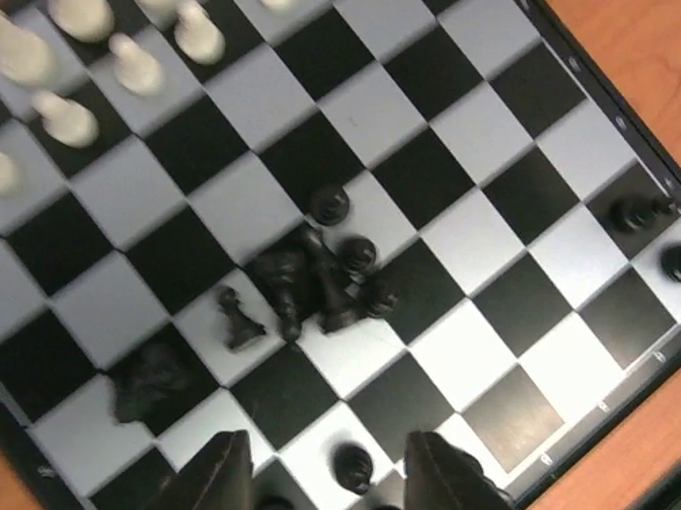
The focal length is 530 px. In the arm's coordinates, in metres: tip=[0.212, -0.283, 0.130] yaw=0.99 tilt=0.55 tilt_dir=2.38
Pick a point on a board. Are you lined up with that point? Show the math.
Board: at (419, 83)
Going straight down, the gripper lands at: (300, 393)
Gap right in the picture ≈ 0.048 m
Gap up in the picture ≈ 0.122 m
Picture right, in the arm's axes = (cos(yaw), sin(yaw)) = (cos(0.99), sin(0.99)) = (0.549, 0.836)
Picture up, in the arm's axes = (-sin(yaw), cos(yaw)) = (-0.836, 0.549)
Move = gap right × picture right + gap up × picture up = 0.048 × (0.549, 0.836) + 0.122 × (-0.836, 0.549) = (-0.076, 0.107) m
Target = tip + move = (0.212, -0.283) + (-0.076, 0.107) = (0.136, -0.176) m
Length of the move = √((-0.076)² + 0.107²) = 0.131 m
Lined up (within 0.02 m)? 0.131 ≥ 0.02, so no
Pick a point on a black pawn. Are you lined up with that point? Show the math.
Black pawn: at (353, 465)
Going straight down, the gripper lands at: (300, 393)
Gap right in the picture ≈ 0.019 m
Gap up in the picture ≈ -0.025 m
Picture right, in the arm's axes = (cos(yaw), sin(yaw)) = (cos(0.99), sin(0.99)) = (0.549, 0.836)
Picture up, in the arm's axes = (-sin(yaw), cos(yaw)) = (-0.836, 0.549)
Move = gap right × picture right + gap up × picture up = 0.019 × (0.549, 0.836) + (-0.025) × (-0.836, 0.549) = (0.031, 0.002) m
Target = tip + move = (0.212, -0.283) + (0.031, 0.002) = (0.243, -0.281) m
Length of the move = √(0.031² + 0.002²) = 0.031 m
Lined up (within 0.02 m)? 0.031 ≥ 0.02, so no
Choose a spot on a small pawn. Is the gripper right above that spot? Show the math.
Small pawn: at (69, 124)
Going straight down, the gripper lands at: (300, 393)
Gap right in the picture ≈ -0.085 m
Gap up in the picture ≈ 0.099 m
Picture right, in the arm's axes = (cos(yaw), sin(yaw)) = (cos(0.99), sin(0.99)) = (0.549, 0.836)
Picture up, in the arm's axes = (-sin(yaw), cos(yaw)) = (-0.836, 0.549)
Move = gap right × picture right + gap up × picture up = -0.085 × (0.549, 0.836) + 0.099 × (-0.836, 0.549) = (-0.129, -0.017) m
Target = tip + move = (0.212, -0.283) + (-0.129, -0.017) = (0.083, -0.300) m
Length of the move = √((-0.129)² + (-0.017)²) = 0.130 m
Lined up (within 0.02 m)? 0.130 ≥ 0.02, so no
